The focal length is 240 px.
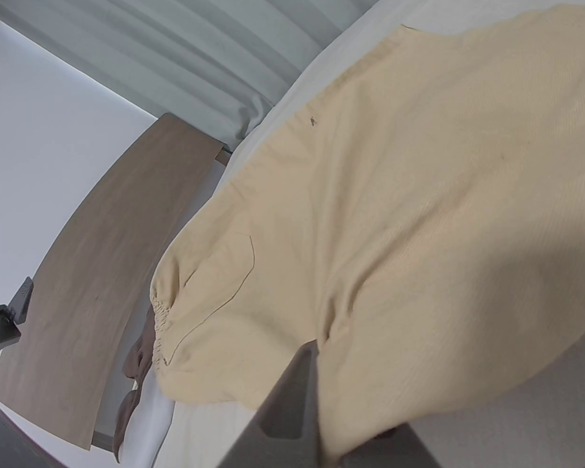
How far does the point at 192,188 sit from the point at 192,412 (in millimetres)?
1072

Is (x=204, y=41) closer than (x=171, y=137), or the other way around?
(x=204, y=41)

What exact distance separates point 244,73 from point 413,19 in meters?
0.985

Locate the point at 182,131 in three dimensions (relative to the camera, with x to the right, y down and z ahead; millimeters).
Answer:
(-614, -543, 1230)

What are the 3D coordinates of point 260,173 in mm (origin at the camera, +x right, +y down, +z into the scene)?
(-33, -60, 241)

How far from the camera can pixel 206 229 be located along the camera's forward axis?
27.4cm

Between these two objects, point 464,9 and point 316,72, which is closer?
point 464,9

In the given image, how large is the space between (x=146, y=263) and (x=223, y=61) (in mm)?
939

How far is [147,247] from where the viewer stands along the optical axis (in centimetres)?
93.5

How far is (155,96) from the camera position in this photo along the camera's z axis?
1.107 meters

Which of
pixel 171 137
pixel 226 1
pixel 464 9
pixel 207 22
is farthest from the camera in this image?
pixel 171 137

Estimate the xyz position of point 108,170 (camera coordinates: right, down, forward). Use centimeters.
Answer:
(-83.4, -26.7, 94.9)

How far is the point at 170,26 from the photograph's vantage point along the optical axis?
0.834 metres

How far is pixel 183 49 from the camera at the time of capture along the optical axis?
3.086 ft

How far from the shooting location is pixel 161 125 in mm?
1177

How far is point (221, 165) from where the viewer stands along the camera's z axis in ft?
4.394

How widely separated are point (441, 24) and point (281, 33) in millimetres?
942

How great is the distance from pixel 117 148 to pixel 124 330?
85.4 cm

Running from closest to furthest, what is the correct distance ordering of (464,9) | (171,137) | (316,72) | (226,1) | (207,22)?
(464,9)
(316,72)
(226,1)
(207,22)
(171,137)

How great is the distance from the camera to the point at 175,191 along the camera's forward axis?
110.5 cm

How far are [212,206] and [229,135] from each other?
3.724ft

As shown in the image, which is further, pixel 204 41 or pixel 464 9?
pixel 204 41

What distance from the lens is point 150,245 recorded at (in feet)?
3.109
